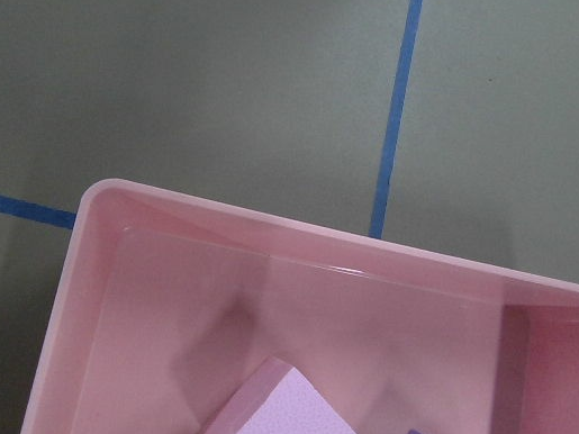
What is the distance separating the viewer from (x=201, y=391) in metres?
0.34

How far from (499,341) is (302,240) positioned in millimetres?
191

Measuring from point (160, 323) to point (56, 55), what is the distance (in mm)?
199

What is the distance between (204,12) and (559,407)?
1.230 ft

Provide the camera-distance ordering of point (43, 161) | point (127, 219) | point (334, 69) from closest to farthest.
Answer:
1. point (127, 219)
2. point (43, 161)
3. point (334, 69)

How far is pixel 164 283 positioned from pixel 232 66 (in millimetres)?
166

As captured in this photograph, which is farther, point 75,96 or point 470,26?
point 470,26

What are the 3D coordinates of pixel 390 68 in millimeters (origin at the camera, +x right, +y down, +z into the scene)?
(81, -119, 414)

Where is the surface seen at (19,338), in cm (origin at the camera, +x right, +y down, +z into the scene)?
(-16.7, 7.6, 32.8)

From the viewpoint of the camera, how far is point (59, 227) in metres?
0.34

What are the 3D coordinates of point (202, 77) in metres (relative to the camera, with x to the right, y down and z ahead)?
(-0.063, -0.103, 0.382)

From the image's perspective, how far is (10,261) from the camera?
0.34 metres

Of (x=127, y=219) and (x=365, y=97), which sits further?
(x=365, y=97)

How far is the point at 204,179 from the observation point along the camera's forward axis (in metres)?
0.37

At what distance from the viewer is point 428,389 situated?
14.39 inches

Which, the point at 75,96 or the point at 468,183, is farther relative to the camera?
the point at 468,183

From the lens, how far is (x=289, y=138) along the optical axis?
387mm

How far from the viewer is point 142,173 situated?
1.185ft

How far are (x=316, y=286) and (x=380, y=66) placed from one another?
7.20 inches

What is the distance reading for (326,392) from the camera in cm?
35.0

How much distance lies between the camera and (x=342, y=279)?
1.200 ft

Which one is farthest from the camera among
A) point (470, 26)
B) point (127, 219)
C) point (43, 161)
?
point (470, 26)

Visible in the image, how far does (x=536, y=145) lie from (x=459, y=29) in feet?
0.38
